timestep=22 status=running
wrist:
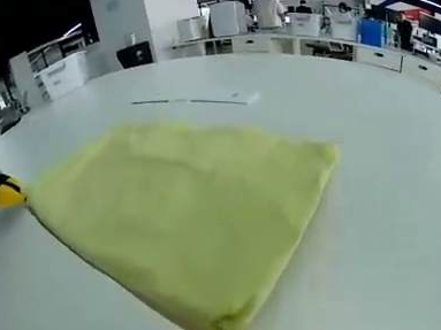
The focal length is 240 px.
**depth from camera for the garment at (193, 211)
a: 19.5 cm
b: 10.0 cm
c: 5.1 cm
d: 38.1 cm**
a: 19.5 cm

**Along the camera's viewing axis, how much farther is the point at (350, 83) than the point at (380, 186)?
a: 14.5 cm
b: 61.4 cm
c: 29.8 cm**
c: 29.8 cm

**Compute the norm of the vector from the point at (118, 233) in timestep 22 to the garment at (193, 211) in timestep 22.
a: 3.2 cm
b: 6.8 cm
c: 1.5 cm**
b: 6.8 cm

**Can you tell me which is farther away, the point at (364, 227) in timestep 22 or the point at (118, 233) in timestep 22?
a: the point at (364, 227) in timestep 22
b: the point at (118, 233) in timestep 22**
b: the point at (118, 233) in timestep 22

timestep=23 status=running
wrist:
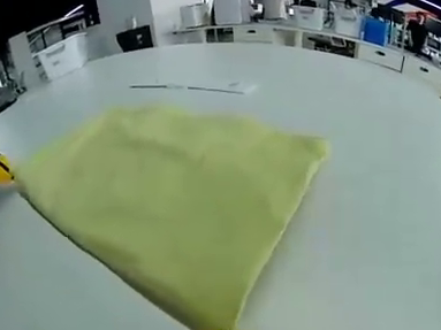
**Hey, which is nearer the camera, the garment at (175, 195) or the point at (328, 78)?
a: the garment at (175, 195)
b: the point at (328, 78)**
a: the garment at (175, 195)

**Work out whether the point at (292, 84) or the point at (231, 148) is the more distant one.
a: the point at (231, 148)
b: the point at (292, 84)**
b: the point at (292, 84)

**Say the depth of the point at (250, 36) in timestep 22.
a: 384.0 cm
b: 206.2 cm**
b: 206.2 cm

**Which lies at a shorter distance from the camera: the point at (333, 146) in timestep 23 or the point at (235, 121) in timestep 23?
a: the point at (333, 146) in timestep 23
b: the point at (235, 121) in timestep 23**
a: the point at (333, 146) in timestep 23

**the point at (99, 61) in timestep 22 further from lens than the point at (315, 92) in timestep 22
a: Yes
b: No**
a: Yes

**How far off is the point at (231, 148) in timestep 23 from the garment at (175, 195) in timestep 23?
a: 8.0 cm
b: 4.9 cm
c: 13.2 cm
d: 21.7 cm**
a: 8.0 cm

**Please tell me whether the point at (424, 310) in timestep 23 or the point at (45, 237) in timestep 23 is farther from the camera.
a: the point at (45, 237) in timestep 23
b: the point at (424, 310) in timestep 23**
a: the point at (45, 237) in timestep 23

